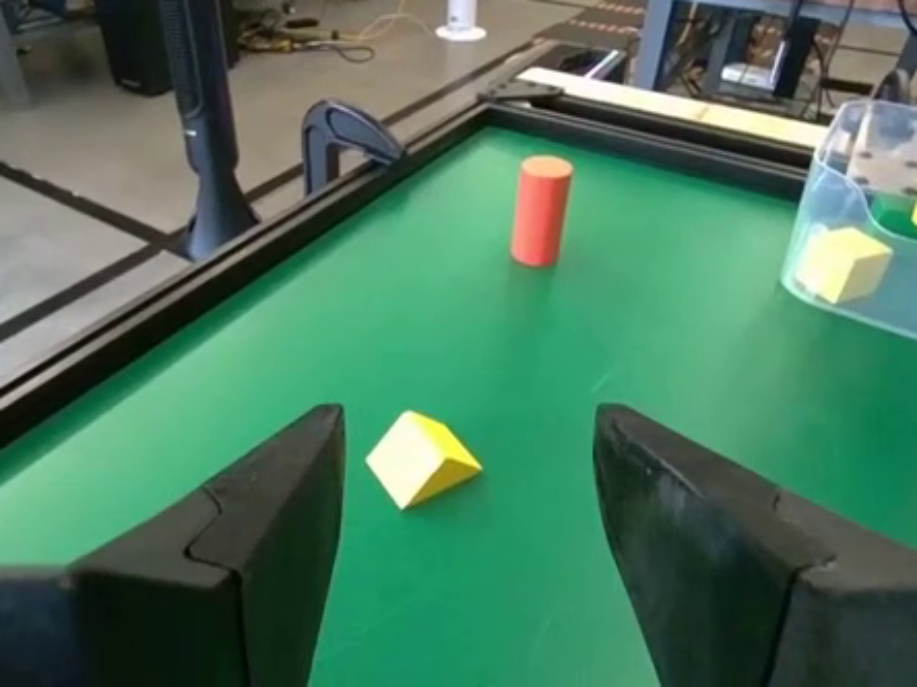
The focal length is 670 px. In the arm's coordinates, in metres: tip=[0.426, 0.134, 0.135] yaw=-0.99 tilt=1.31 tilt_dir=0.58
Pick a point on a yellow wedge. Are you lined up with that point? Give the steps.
Yellow wedge: pixel (426, 456)
Spot straight below the gripper: below the image
Error right in the image ~ -0.006 m
Error up in the image ~ 0.110 m
Image right, in the arm's axes = (cos(yaw), sin(yaw)) = (cos(-0.99), sin(-0.99)) = (0.549, -0.836)
Image up, in the arm's axes = (-sin(yaw), cos(yaw)) = (0.836, 0.549)
Move = error right * image right + error up * image up = -0.006 * (0.549, -0.836) + 0.110 * (0.836, 0.549) = (0.089, 0.065) m
New position = tip + move = (0.426, 0.134) + (0.089, 0.065) = (0.515, 0.199) m
Distance to move = sqrt(0.089**2 + 0.065**2) = 0.110 m
Lined up (within 0.02 m)? 0.110 >= 0.02, so no
